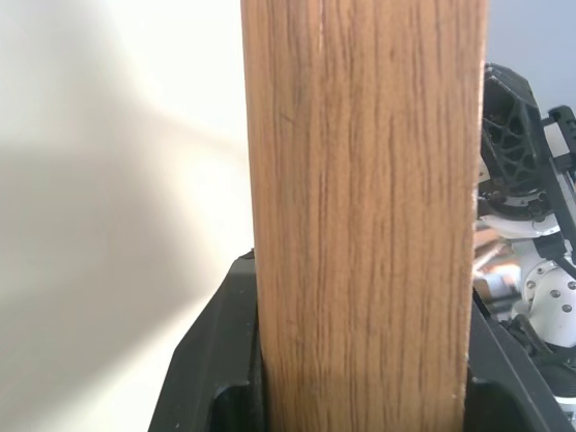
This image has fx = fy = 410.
<question>i need the depth for the light-wood rail seen at (364, 221)</question>
<answer>around 2.1in</answer>
<question>Depth reading at the point at (380, 206)?</question>
<answer>around 2.1in</answer>
<question>depth from camera for the point at (559, 295)</question>
<answer>around 10.8in</answer>
<question>What's the distance to the point at (346, 387) from the camera position?</question>
<answer>around 2.2in</answer>
<question>Does the point at (414, 297) fall at a range of less than 3in from the camera? (Y/N)</question>
<answer>Y</answer>
<question>How much distance separates the camera from the point at (369, 38)?</question>
<answer>around 2.0in</answer>
<question>Along the viewing direction, how far away is the point at (188, 391)?</question>
<answer>around 2.2in</answer>
<question>Find out if the point at (294, 9) is farther than 5in from the camera
(Y/N)</question>
<answer>N</answer>
